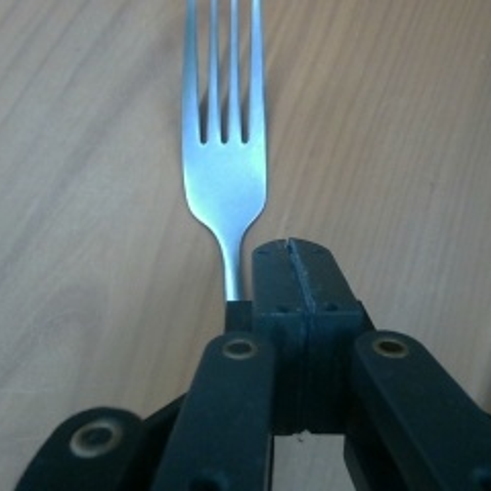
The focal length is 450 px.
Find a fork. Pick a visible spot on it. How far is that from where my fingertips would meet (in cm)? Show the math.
Where the fingertips would meet: pixel (289, 275), depth ≈ 11.4 cm
Fork: pixel (224, 150), depth ≈ 12.9 cm
Ahead = object depth - fingertip depth = 12.9 - 11.4 = 1.5 cm
Right of the fingertips ≈ -1.8 cm
Down from the fingertips ≈ -3.5 cm
Straight-line distance = √(ahead² + right² + down²) = √(1.5² + (-1.8)² + (-3.5)²) = 4.2 cm
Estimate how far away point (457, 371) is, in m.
0.129
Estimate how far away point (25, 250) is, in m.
0.120
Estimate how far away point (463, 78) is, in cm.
14.4
